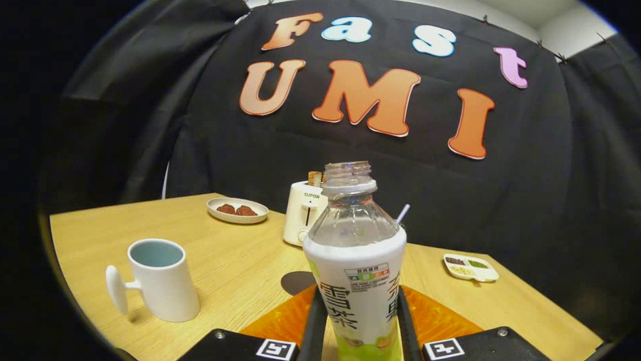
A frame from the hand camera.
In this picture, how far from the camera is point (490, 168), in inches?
The camera is 24 in from point (490, 168).

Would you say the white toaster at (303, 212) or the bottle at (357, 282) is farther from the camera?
The more distant is the white toaster.

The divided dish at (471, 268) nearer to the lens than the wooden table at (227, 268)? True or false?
false

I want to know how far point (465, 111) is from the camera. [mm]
Looks like 620 mm.

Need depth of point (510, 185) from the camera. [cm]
The camera is 58 cm from point (510, 185).

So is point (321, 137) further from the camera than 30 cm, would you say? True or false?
true

